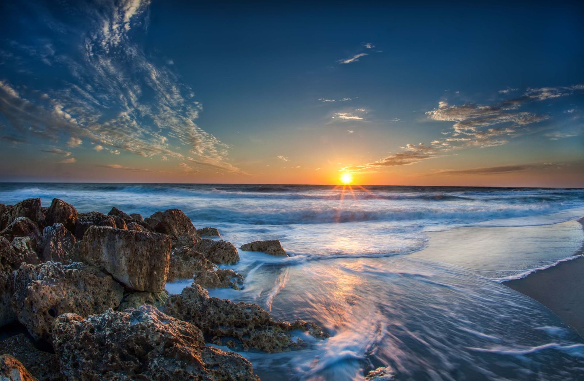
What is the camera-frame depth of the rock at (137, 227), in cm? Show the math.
Edges: (126, 227), (145, 229)
Actual size across the view ≈ 25.0 cm
Apparent size = sqrt((145 - 126)^2 + (229 - 227)^2) = 19 px
Focal length ≈ 290 px
Depth = focal length * actual size / apparent size = 290 * 25.0 / 19 = 381.6 cm
